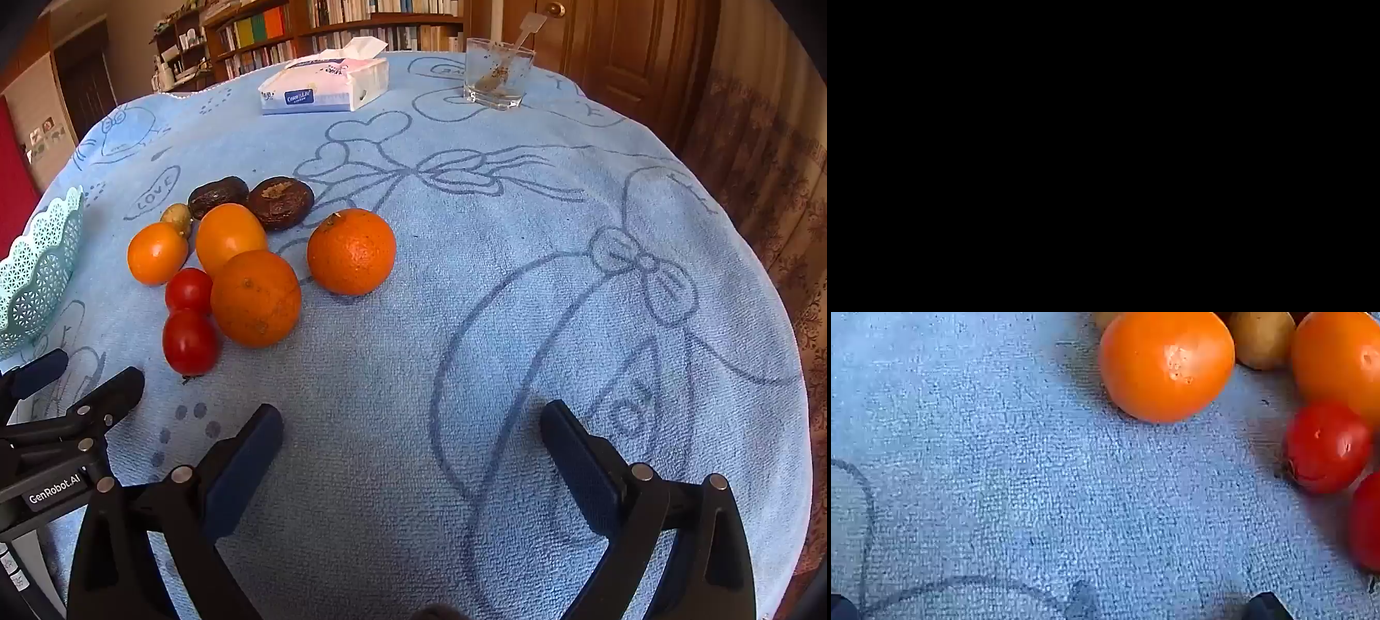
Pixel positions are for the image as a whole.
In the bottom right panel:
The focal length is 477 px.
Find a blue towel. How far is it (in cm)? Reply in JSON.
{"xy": [973, 442], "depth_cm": 13.9}
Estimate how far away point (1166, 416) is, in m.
0.13
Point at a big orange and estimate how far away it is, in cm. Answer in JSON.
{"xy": [1166, 358], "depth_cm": 12.1}
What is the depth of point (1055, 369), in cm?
15.6
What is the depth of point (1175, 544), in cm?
11.9
